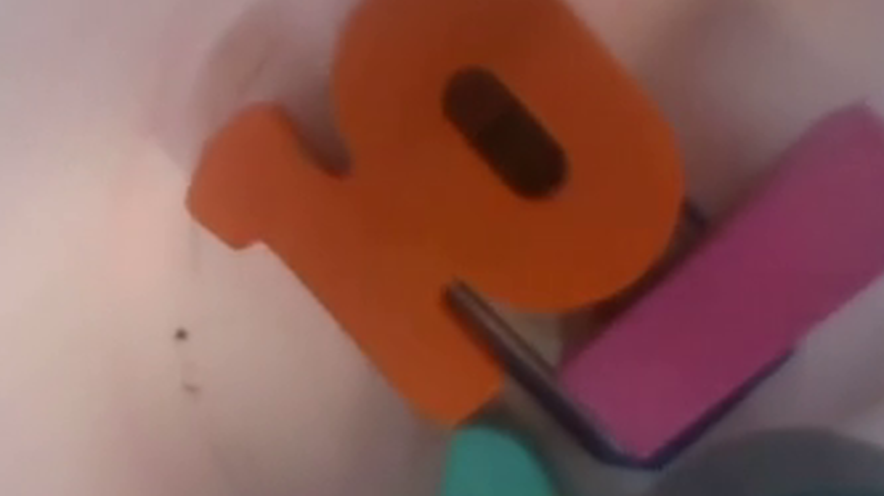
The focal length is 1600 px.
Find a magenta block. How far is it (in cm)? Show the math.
Location: (845, 208)
Edge pixels: (709, 237), (799, 341)
Size in the image = √((799 − 709)² + (341 − 237)²) = 138 px
Physical size ≈ 1.3 cm
Distance from the camera = focal length × physical size / size in the image = 1600 × 1.3 / 138 = 15.1 cm
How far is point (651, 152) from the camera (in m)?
0.144
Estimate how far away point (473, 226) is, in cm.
14.9
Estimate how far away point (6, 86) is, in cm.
13.6
